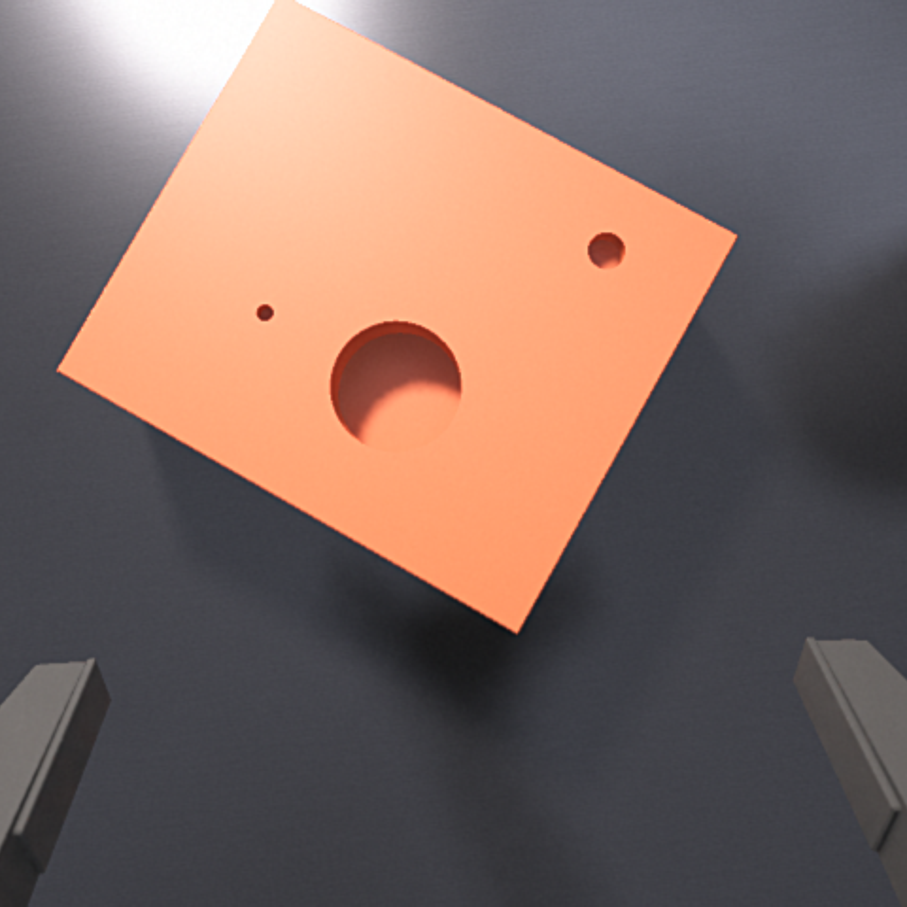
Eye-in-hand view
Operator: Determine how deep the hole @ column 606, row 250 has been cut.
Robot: Approx. 7 mm
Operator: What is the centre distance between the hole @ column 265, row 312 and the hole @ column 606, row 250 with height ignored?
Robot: Approx. 100 mm
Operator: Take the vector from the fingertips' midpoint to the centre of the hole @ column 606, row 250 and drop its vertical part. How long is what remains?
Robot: Approx. 107 mm
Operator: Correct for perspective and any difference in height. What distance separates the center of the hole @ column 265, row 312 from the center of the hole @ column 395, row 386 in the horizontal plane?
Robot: Approx. 44 mm
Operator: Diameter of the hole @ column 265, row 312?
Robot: Approx. 5 mm
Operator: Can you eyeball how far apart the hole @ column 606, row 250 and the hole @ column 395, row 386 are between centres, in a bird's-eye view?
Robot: Approx. 72 mm
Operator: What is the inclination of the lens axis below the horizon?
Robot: Approx. 87 deg
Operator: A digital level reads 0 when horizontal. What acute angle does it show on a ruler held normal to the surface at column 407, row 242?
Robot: Approx. 90 deg
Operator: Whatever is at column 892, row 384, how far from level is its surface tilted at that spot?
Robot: Approx. 0 deg
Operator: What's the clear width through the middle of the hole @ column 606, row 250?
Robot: Approx. 11 mm
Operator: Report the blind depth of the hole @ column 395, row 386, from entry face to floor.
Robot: Approx. 17 mm
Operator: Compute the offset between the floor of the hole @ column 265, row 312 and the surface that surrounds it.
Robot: Approx. 5 mm
